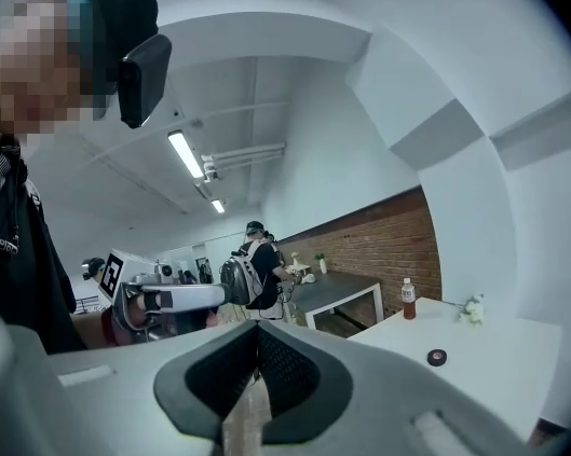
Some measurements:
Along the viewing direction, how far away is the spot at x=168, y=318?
About 6.0 in.

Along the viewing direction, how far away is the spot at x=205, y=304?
About 5.9 in.

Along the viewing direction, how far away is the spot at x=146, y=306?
About 5.4 in.

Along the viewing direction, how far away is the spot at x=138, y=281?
About 5.9 in.

